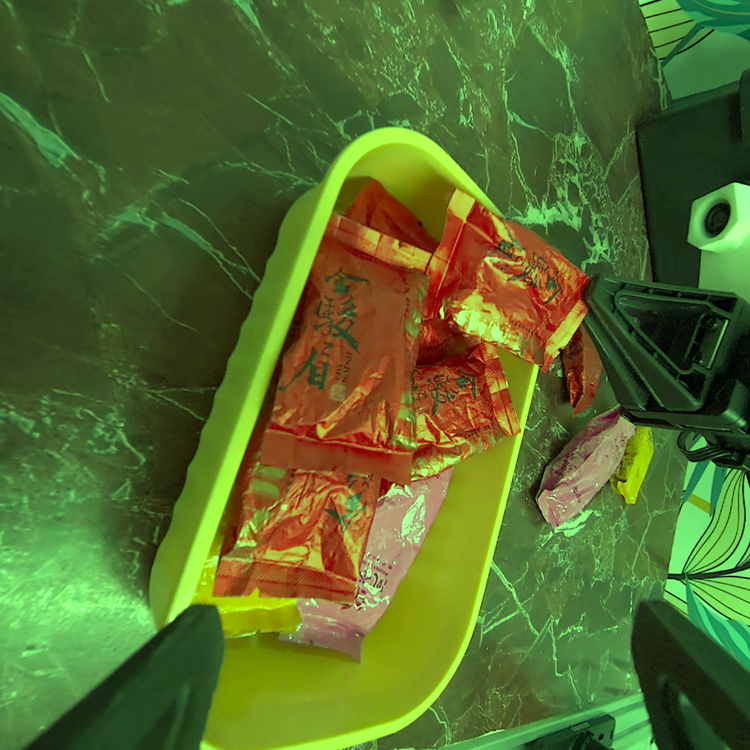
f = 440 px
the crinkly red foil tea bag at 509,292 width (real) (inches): 2.2
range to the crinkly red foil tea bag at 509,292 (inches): 8.7
